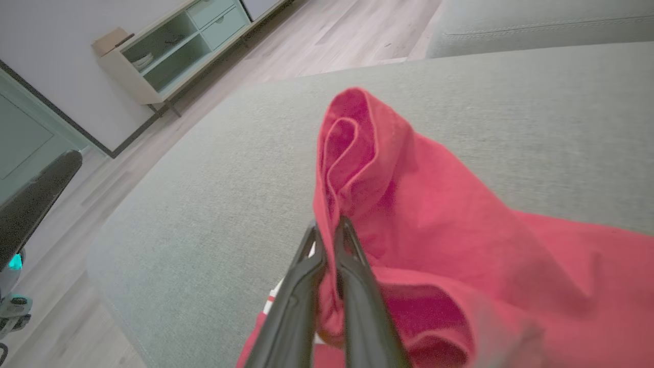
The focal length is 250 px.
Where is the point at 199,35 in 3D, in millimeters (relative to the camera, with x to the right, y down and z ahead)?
(-910, -1203, 1746)

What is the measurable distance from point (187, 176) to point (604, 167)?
455mm

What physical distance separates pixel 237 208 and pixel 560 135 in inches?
11.70

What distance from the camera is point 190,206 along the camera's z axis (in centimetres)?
32.7

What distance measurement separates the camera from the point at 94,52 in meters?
1.538

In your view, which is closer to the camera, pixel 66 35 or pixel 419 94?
pixel 419 94

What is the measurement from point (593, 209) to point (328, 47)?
65.53 inches

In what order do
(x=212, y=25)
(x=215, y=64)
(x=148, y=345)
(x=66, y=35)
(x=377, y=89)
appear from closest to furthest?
(x=148, y=345), (x=377, y=89), (x=66, y=35), (x=212, y=25), (x=215, y=64)

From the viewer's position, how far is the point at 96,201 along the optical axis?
1.443 meters

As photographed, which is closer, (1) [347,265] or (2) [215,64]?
(1) [347,265]

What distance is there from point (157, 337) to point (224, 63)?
8.115 feet

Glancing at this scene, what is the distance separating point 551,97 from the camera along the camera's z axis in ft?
0.675

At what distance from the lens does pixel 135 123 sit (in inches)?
71.88

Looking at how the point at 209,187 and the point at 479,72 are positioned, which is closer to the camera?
the point at 479,72

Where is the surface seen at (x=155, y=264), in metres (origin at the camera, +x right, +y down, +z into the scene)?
(-0.209, 0.073, 0.300)

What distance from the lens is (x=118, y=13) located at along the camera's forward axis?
1.559 meters

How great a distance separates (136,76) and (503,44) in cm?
198.7

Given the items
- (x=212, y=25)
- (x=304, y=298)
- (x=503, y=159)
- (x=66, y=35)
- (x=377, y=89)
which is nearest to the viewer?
(x=304, y=298)

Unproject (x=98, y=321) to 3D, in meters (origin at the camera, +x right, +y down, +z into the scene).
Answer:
(-0.767, 0.394, 0.806)

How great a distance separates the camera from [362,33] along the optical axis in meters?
1.435

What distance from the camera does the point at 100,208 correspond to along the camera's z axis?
1.369m

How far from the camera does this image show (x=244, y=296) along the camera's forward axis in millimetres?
217

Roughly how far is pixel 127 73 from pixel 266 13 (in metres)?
1.207
